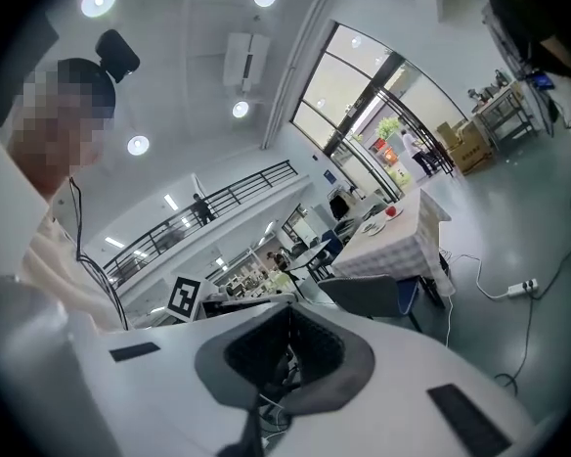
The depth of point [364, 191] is 13.4 feet.
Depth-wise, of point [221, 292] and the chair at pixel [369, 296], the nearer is point [221, 292].
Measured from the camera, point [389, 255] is 2.3 feet away.
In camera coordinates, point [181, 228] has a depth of 12.0 feet.
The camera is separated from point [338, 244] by 7.7 feet.
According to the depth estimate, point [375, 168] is 10.5 feet from the camera.
